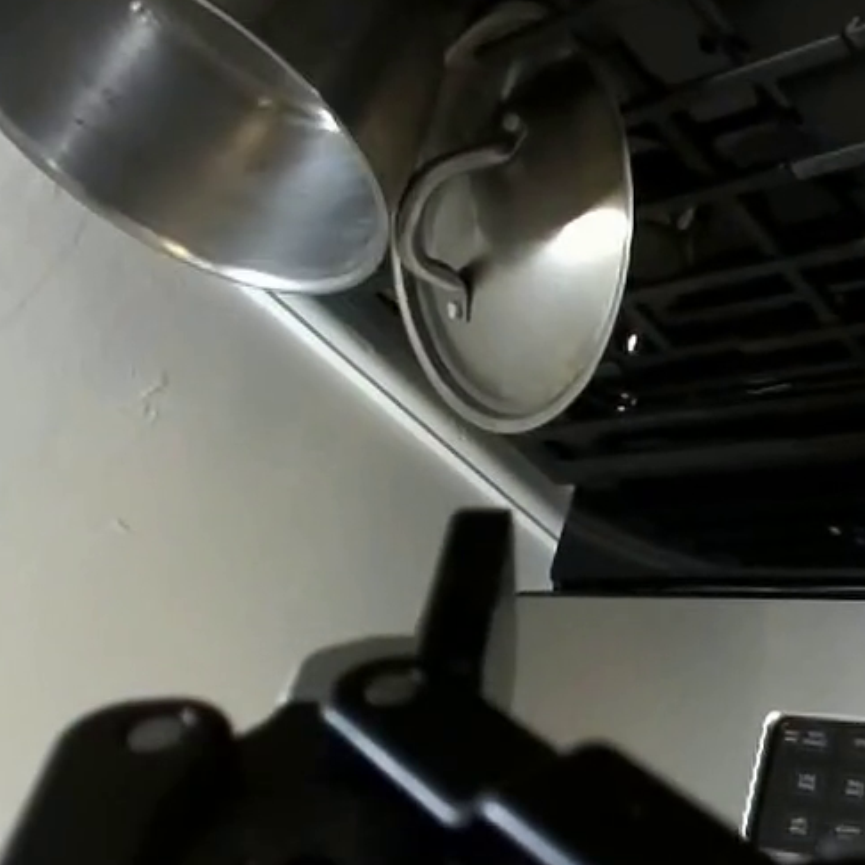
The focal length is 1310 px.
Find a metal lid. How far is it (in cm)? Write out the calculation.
Location: (515, 205)
Edges: (489, 429), (534, 65)
Apparent size = sqrt((534 - 489)^2 + (429 - 65)^2) = 367 px
Actual size: about 16.1 cm
Depth = focal length * actual size / apparent size = 1310 * 16.1 / 367 = 57.5 cm
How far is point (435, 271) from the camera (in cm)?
57.6
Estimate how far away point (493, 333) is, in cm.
58.5
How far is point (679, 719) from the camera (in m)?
0.693
